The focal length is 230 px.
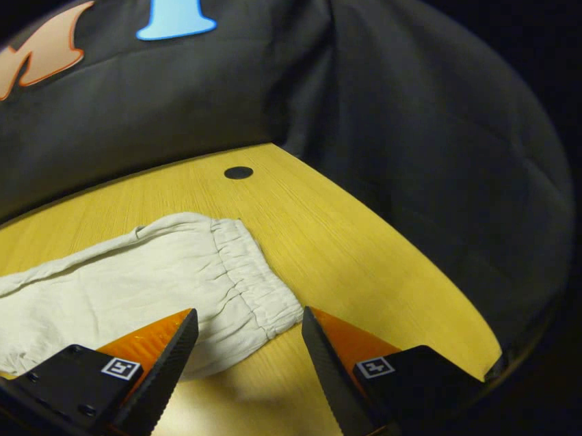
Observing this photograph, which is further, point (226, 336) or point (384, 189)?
point (384, 189)

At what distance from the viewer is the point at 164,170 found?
381 millimetres

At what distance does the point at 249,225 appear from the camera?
10.40 inches

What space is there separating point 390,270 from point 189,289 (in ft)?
0.68

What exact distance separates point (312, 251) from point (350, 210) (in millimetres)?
113

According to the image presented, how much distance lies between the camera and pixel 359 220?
29.5 cm

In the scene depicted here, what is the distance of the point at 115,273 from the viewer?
159 mm

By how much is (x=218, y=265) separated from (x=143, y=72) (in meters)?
0.39

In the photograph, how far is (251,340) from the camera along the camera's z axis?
13.7 cm

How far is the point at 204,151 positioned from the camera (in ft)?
1.44

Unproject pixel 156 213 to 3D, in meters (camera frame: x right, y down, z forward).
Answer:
(-0.186, -0.008, 0.263)

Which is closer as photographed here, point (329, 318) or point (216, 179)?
point (329, 318)

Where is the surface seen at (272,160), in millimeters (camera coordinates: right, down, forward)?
(-36, -139, 448)

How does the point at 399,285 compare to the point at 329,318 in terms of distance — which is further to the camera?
the point at 399,285

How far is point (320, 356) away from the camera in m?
0.09

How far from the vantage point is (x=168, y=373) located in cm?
6.4

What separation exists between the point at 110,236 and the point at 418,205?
69.1 cm

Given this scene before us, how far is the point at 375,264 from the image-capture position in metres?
0.23

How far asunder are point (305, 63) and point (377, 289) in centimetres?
58.1

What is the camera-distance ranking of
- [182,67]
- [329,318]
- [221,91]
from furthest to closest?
1. [221,91]
2. [182,67]
3. [329,318]

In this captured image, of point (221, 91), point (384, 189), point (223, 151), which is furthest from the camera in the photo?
point (384, 189)

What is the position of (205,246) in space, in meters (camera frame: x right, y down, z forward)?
(-0.087, 0.033, 0.209)

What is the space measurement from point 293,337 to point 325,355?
0.239 ft
